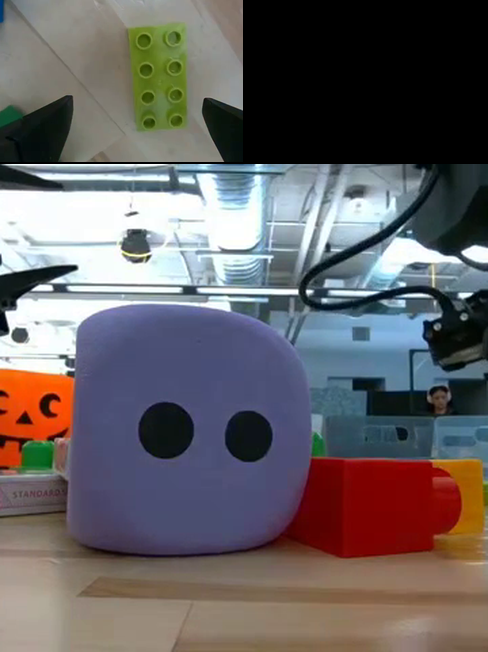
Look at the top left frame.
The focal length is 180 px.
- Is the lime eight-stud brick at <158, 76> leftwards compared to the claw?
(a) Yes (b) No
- b
